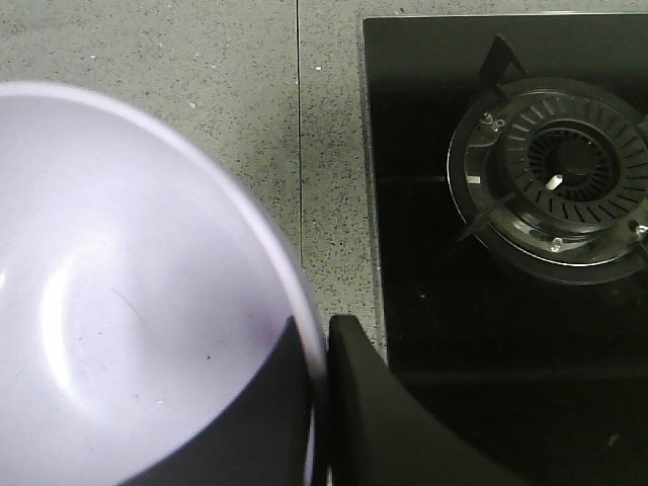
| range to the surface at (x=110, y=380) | 15cm |
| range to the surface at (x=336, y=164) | 42cm |
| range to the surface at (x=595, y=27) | 47cm |
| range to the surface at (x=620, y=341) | 36cm |
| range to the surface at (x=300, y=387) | 8cm |
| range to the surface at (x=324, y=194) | 41cm |
